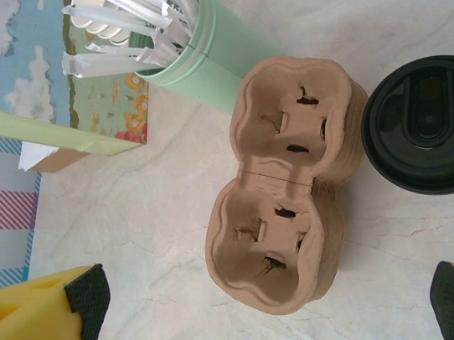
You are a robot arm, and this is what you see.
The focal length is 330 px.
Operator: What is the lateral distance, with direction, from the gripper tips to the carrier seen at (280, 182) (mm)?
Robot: right by 11mm
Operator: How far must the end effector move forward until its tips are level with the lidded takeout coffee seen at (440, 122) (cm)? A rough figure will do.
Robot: 12cm
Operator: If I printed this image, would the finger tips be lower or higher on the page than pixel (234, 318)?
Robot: higher
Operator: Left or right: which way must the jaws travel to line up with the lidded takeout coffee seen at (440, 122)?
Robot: right
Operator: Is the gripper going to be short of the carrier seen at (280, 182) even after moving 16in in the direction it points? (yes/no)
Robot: no
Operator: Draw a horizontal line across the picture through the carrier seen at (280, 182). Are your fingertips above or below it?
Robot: below
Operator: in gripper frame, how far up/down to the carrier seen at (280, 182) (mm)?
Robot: down by 64mm
